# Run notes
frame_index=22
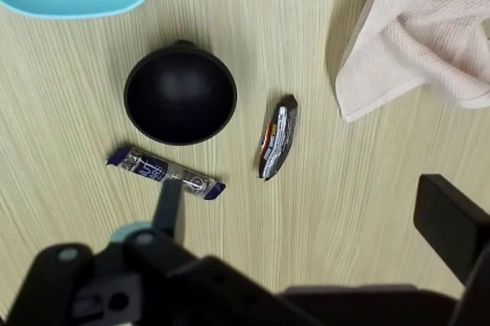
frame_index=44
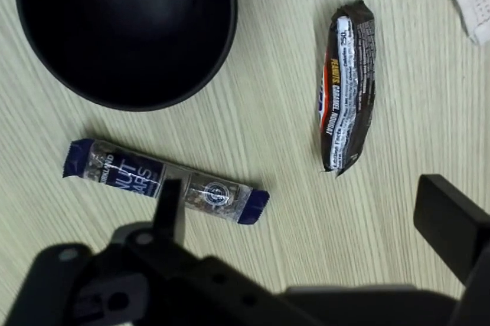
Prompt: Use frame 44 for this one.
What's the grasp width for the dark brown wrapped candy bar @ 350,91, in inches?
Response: approximately 1.5 inches

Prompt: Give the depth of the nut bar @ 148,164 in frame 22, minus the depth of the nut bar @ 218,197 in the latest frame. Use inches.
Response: 8.6 inches

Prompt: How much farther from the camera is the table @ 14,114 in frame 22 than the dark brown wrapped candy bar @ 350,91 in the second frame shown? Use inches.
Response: 9.0 inches

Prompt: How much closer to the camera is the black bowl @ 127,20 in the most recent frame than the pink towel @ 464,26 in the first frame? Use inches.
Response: 8.3 inches

